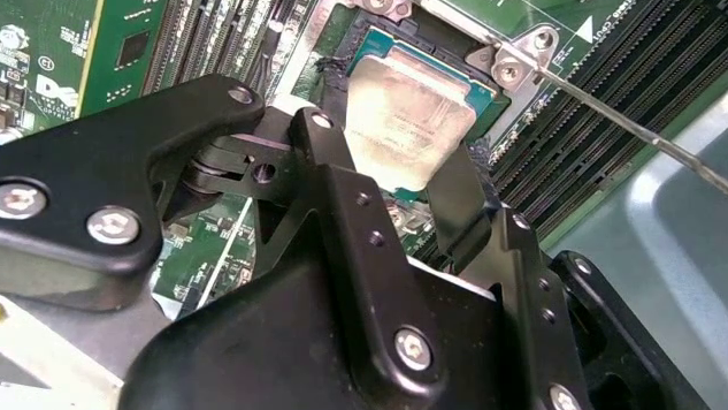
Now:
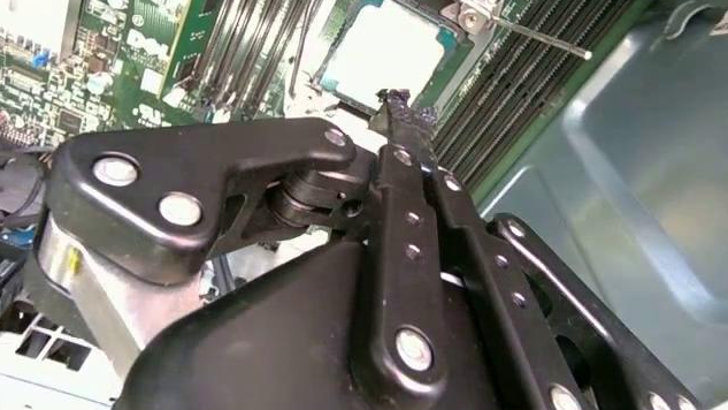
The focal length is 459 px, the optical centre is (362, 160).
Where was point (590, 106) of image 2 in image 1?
[668, 185]
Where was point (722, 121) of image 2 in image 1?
out of view
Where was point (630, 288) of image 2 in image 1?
out of view
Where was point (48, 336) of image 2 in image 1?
out of view
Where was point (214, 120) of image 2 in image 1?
hidden
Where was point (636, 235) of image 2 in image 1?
out of view
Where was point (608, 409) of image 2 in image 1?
on the gripper
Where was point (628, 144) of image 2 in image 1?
out of view
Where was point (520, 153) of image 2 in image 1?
[564, 235]
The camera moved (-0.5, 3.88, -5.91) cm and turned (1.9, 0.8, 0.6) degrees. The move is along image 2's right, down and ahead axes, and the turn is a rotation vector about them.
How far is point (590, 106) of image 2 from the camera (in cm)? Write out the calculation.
In image 1: (668, 185)
Lens distortion: small
Without the rotation = (668, 185) rotated by (-1.9, -0.8, -0.6) degrees = (660, 197)
Parallax in y = 197 - 106 = 91 px
Pixels from centre = 197 - 160 = 37 px
Depth = (focal length * move down - pixels from centre * move ahead) / parallax = (459 * 3.88 - 37 * (-5.91)) / 91 = (1780.92 - (-218.67)) / 91 = 1999.59 / 91 = 22.0 cm
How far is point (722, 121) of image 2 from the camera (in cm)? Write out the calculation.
In image 1: out of view, so can't triangulate
Depth by eye ≈ 15.2 cm
